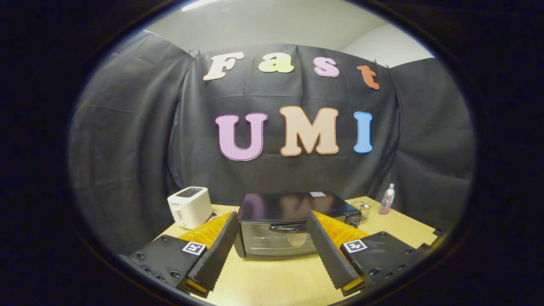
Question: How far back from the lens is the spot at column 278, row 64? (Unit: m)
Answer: 0.698 m

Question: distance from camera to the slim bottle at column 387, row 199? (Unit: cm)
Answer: 49.9 cm

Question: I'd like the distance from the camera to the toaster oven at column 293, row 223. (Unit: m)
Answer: 0.297 m

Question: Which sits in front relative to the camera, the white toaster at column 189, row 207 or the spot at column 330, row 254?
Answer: the spot at column 330, row 254

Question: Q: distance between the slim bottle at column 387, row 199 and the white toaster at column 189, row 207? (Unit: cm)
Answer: 90.0 cm

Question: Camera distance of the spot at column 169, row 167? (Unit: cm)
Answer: 72.6 cm

